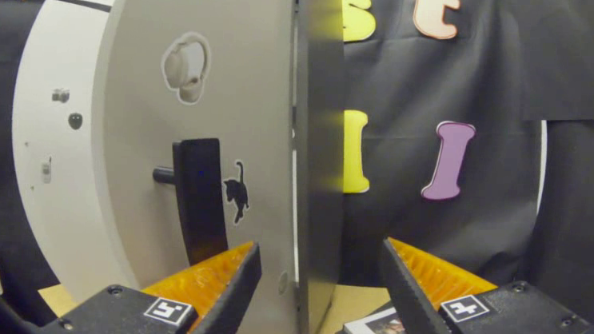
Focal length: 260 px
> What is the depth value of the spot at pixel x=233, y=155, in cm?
The camera is 20.9 cm from the spot at pixel x=233, y=155.
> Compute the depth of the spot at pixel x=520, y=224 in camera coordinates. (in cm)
About 61.2 cm.
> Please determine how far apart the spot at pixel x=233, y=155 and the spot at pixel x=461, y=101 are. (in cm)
Roughly 75.2 cm.
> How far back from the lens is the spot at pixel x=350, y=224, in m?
I'd estimate 0.847 m.
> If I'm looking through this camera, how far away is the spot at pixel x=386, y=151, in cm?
It's 76.9 cm away.
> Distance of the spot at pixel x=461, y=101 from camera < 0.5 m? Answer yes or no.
no
